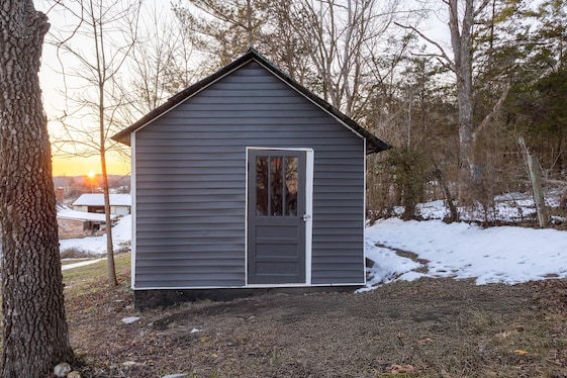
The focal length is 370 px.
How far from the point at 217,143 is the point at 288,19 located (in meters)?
9.91

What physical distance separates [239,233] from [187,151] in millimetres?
1442

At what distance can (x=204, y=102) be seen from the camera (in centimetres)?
540

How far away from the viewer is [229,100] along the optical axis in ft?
17.9

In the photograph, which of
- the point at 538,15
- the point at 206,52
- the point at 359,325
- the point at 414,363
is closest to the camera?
the point at 414,363

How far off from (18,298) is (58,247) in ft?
1.56

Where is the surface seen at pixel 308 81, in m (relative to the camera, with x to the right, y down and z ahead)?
(0.95, -4.10, 13.99)

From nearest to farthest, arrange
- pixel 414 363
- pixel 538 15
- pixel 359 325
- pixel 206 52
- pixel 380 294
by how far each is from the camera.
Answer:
pixel 414 363, pixel 359 325, pixel 380 294, pixel 206 52, pixel 538 15

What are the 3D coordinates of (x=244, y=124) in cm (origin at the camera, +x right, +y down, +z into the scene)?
(-59, -96, 544)

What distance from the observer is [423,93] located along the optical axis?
51.0ft

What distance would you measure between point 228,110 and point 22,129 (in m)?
2.95

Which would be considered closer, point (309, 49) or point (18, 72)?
point (18, 72)

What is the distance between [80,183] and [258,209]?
5691 centimetres

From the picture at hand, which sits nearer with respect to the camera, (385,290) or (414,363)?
(414,363)

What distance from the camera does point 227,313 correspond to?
4.72 meters

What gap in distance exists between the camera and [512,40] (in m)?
15.8

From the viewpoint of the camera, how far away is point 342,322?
3983 mm

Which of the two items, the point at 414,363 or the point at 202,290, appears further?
the point at 202,290

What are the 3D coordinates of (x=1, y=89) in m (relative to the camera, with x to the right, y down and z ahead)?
(-2.23, -0.79, 2.83)

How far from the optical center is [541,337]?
307 cm

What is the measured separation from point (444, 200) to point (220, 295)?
7005mm

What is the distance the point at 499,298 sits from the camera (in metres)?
4.28

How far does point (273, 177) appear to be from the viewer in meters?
5.50
